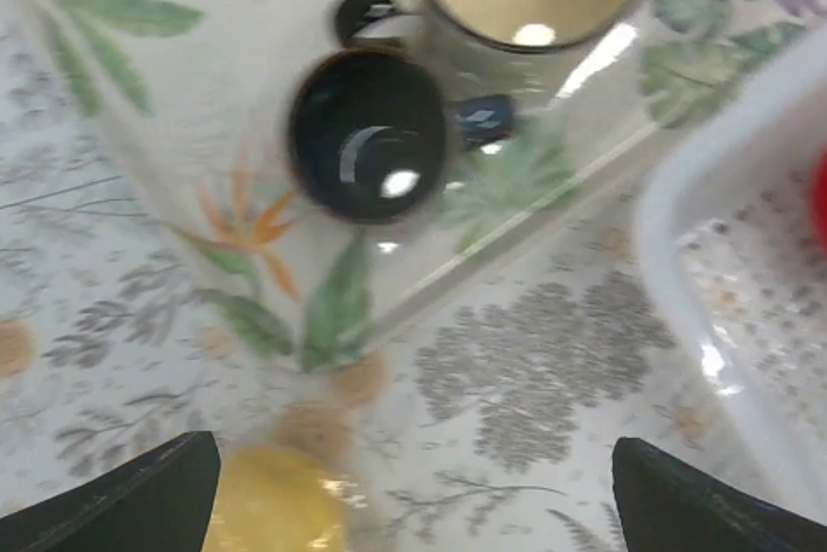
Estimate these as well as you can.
<question>Can you see if the pale yellow round fruit is left of the fingertips? Answer yes or no.</question>
<answer>yes</answer>
<question>What distance is the cream mug from the robot's fingertips?</question>
<answer>17.5 centimeters</answer>
<question>In the approach direction, what's the distance between the fingertips and the pale yellow round fruit?</question>
<answer>3.6 centimeters</answer>
